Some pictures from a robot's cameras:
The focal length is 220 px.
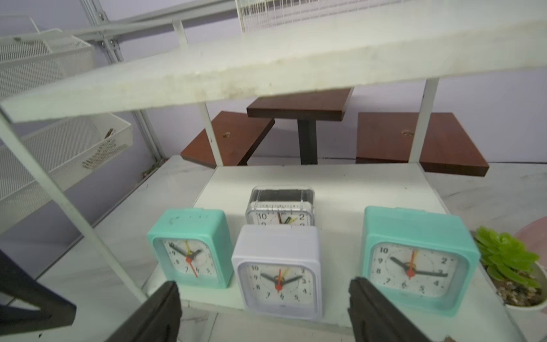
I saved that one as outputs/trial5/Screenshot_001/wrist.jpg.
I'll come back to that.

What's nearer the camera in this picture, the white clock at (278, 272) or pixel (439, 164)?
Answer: The white clock at (278, 272)
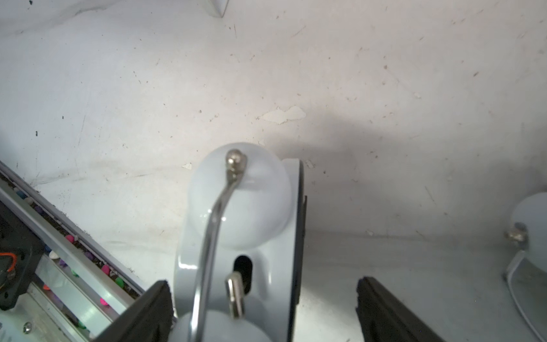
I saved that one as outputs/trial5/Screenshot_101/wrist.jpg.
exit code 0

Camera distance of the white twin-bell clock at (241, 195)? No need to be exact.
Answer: 0.07m
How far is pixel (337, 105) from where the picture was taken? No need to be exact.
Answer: 0.16m
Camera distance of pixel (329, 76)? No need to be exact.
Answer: 0.16m
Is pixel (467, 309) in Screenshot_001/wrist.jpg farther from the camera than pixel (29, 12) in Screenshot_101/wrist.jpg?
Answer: No
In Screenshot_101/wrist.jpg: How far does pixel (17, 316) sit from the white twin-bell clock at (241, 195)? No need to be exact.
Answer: 0.32m
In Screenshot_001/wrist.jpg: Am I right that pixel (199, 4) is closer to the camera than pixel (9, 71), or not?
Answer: No
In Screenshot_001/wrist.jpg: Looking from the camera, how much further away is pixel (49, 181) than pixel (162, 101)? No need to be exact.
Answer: 0.04m
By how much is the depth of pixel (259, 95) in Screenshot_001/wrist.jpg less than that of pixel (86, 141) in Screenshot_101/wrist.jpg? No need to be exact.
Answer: 0.14m
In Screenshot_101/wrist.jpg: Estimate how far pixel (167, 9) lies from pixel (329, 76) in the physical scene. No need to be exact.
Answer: 0.17m
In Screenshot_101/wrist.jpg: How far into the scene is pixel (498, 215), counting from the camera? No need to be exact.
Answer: 0.13m
